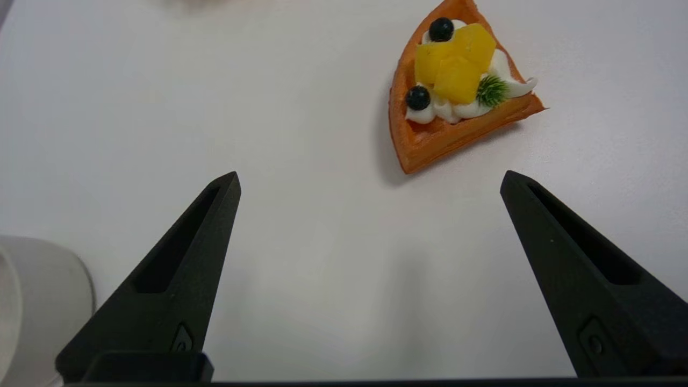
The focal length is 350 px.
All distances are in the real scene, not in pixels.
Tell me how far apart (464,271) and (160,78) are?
0.270 metres

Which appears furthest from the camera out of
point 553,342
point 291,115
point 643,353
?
point 291,115

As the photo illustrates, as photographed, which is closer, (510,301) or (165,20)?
(510,301)

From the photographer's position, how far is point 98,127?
0.281m

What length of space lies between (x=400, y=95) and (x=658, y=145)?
15.0cm

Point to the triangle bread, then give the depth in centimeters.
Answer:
[457,85], 17.4 centimeters

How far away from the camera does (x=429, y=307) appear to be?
20.7cm

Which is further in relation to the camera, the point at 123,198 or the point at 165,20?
the point at 165,20

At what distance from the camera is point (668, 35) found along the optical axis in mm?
204

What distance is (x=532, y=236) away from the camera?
4.02 inches

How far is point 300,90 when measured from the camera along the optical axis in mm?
248

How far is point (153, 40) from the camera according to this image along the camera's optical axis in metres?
0.284

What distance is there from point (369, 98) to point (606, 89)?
0.144m

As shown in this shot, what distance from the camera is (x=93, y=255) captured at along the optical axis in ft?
0.859

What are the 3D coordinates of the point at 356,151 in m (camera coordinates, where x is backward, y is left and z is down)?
(-0.232, -0.005, -0.031)

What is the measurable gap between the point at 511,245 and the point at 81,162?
0.327 metres

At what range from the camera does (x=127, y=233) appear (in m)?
0.259

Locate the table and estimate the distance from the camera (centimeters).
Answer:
(160, 107), 27.1 centimeters

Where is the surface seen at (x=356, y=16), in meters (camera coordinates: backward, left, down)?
(-0.249, -0.005, -0.131)
